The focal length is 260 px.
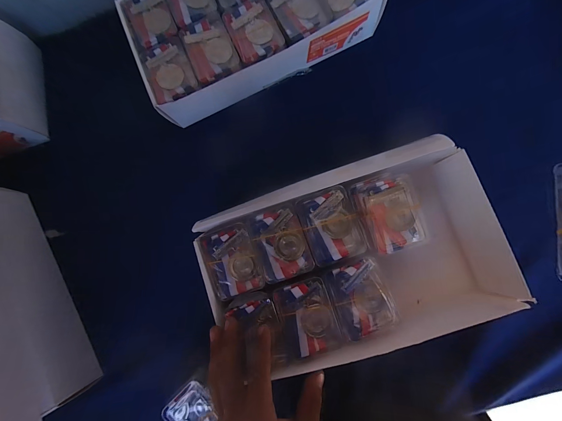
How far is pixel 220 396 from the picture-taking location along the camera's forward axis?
0.234 metres

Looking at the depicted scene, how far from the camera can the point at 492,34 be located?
34.1cm

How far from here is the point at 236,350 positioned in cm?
25.1

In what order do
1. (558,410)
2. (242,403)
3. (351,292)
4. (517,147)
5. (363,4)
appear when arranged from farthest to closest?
(558,410) > (517,147) > (363,4) > (351,292) > (242,403)

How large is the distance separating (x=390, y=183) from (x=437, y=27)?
0.260 meters

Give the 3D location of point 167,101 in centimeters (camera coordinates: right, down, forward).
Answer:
(-13.9, -13.4, 31.4)

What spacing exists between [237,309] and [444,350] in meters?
0.288

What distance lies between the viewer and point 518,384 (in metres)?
0.312

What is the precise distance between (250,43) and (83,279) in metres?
0.413

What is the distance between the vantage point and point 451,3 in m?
0.353

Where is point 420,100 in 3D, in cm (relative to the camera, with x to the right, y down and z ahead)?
(20.5, -16.2, 37.6)

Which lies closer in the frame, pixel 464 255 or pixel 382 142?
pixel 464 255

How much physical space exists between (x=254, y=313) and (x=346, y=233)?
0.432ft

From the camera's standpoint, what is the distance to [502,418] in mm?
1270

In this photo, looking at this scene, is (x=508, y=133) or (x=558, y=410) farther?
(x=558, y=410)

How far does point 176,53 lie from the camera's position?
1.063ft

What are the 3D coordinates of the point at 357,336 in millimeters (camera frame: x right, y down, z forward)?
(79, 130, 265)

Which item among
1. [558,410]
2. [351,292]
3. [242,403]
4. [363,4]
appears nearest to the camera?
[242,403]

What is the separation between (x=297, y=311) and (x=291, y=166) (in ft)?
0.895

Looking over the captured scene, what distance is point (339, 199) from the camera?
28.3 cm

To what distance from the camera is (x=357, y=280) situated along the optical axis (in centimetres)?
27.3

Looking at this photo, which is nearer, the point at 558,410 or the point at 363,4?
the point at 363,4

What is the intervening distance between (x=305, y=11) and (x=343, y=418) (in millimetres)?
512
